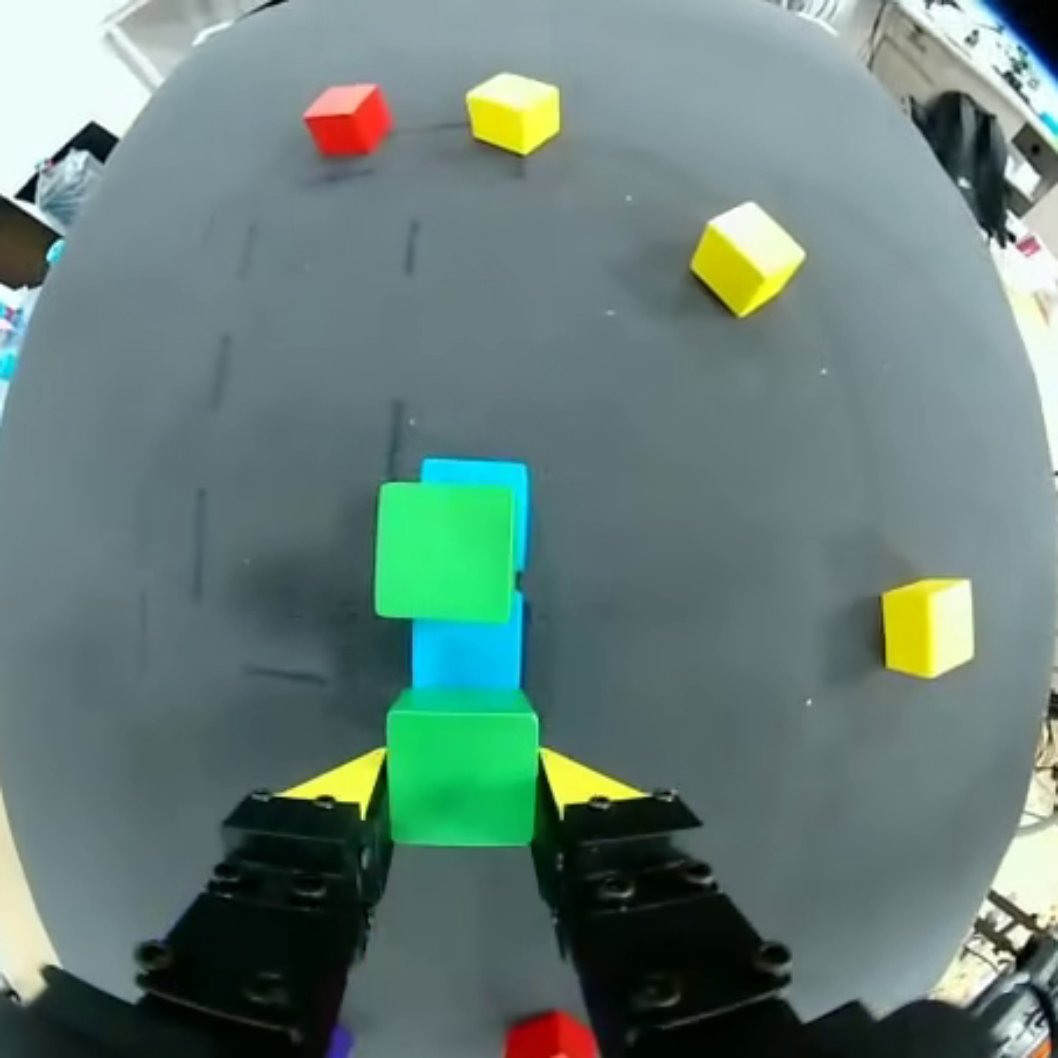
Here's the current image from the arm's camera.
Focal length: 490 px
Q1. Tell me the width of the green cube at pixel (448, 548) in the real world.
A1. 30 millimeters

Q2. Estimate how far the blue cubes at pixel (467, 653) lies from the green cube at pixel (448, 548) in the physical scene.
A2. 41 millimeters

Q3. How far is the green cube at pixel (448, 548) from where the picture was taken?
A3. 104 millimeters

